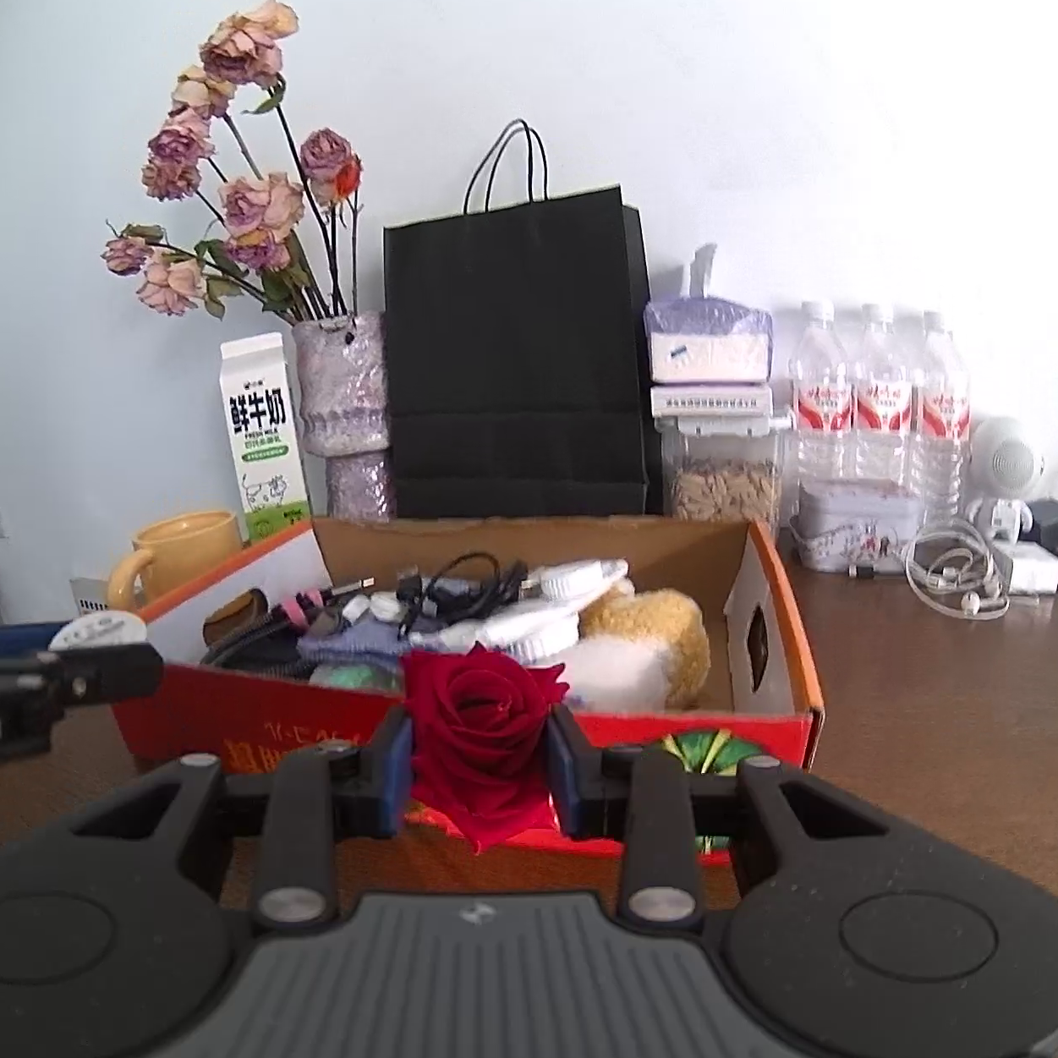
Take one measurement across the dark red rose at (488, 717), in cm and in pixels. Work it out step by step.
Real span ≈ 4.5 cm
Endpoints: (483, 648), (498, 842)
Apparent span = sqrt((498 - 483)^2 + (842 - 648)^2) = 195 px
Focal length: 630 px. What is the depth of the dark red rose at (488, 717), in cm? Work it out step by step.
Depth = focal length * real span / apparent span = 630 * 4.5 / 195 = 14.5 cm
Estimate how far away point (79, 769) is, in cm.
29.1
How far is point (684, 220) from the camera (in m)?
0.533
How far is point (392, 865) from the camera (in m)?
0.226
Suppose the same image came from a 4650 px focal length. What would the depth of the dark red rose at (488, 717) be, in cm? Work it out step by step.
Depth = focal length * real span / apparent span = 4650 * 4.5 / 195 = 107.3 cm
